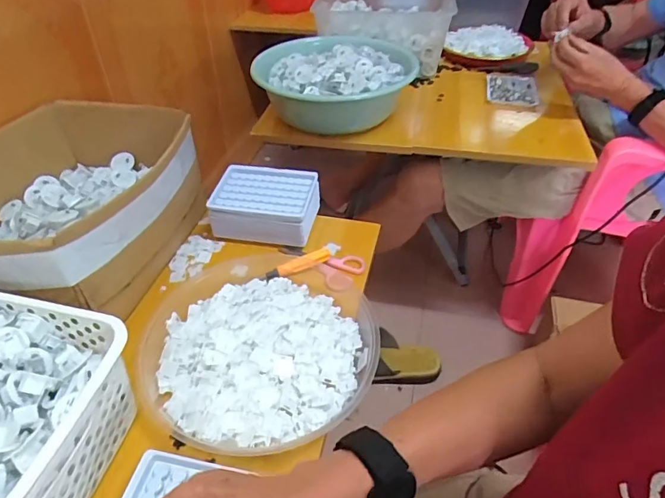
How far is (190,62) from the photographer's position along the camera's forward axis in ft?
3.817

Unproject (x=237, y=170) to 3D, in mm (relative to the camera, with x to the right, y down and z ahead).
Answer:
(-135, -112, 662)

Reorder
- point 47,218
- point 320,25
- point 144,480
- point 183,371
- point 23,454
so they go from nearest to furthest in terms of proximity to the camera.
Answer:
1. point 23,454
2. point 144,480
3. point 183,371
4. point 47,218
5. point 320,25

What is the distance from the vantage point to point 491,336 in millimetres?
1145

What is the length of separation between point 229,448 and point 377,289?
796 millimetres

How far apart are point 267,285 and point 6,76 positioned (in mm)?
596

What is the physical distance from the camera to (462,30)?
1.186 m

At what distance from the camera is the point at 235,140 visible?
1.444m

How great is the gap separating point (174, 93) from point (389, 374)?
811mm

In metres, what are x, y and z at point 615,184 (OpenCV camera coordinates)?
(0.506, -0.115, 0.859)

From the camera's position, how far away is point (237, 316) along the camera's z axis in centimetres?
50.8

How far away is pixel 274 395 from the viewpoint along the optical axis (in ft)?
1.482

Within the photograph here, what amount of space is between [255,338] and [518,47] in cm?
100.5

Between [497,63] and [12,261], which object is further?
[497,63]

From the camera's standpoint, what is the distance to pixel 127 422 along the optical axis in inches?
16.68

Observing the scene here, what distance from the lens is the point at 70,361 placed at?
393 millimetres

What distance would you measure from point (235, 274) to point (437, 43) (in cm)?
71.7

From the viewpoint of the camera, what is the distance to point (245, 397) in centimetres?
44.4

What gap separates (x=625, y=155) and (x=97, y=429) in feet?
2.809

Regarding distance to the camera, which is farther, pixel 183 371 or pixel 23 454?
pixel 183 371

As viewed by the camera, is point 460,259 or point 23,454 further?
point 460,259

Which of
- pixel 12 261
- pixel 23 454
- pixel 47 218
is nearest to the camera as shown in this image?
pixel 23 454

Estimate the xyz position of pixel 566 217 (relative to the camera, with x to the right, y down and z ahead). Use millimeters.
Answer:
(460, -63, 944)
